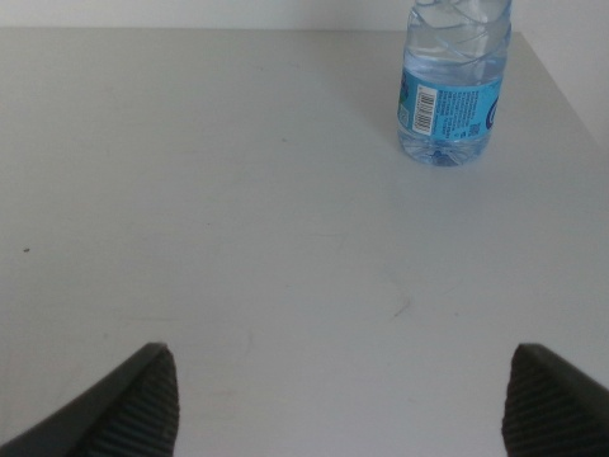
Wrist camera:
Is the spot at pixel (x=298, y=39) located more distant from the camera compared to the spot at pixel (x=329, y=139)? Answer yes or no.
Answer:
Yes.
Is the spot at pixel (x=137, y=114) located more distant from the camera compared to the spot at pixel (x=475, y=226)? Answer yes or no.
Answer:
Yes.
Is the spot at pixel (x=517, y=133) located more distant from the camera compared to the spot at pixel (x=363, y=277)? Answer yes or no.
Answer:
Yes.
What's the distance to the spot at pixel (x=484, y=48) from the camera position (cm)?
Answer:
34.4
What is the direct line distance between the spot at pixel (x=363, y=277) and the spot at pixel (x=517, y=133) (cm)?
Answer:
20.0
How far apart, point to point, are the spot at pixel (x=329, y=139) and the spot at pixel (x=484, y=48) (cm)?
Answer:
12.9
